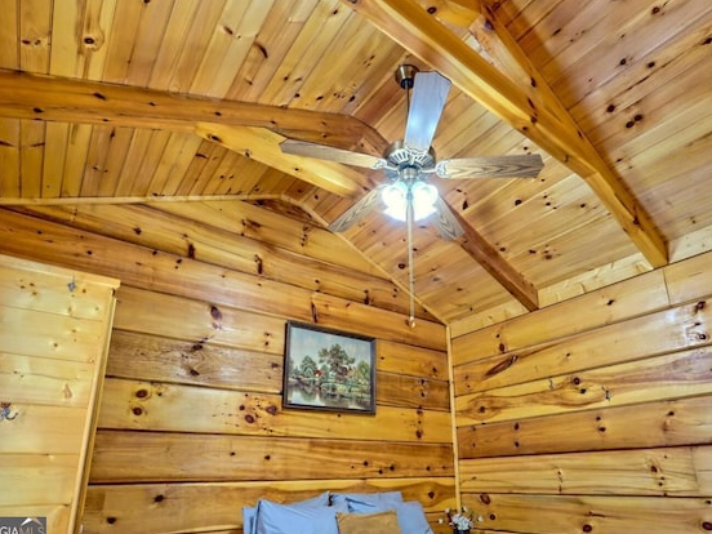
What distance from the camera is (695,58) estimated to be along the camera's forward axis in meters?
2.17

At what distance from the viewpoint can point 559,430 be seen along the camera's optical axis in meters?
3.31

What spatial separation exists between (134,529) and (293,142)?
2052mm

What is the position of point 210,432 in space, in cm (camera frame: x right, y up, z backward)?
(-82, -94, -295)

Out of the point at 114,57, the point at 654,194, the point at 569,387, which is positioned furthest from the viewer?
the point at 569,387

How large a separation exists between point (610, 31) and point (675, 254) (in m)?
1.41

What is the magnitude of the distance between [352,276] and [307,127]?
4.74 ft

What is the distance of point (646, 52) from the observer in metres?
2.22

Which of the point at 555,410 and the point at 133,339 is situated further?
the point at 555,410

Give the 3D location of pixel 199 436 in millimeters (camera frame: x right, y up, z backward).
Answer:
(-874, -949, -2906)

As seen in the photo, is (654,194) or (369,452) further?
(369,452)

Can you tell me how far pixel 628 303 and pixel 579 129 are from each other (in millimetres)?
1201

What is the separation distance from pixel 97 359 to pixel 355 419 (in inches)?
70.8

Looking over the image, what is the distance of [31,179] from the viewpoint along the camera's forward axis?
8.42 ft

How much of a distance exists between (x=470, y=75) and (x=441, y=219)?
855mm

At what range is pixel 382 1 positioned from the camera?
169 cm

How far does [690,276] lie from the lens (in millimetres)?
2825

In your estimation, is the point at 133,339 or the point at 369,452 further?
the point at 369,452

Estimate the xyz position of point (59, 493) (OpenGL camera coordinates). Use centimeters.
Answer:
(-115, -88, -205)

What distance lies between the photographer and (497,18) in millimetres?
2308

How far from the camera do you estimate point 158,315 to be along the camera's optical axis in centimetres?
297

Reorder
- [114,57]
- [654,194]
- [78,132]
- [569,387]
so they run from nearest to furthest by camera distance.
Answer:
[114,57] < [78,132] < [654,194] < [569,387]

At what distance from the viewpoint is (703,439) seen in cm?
261
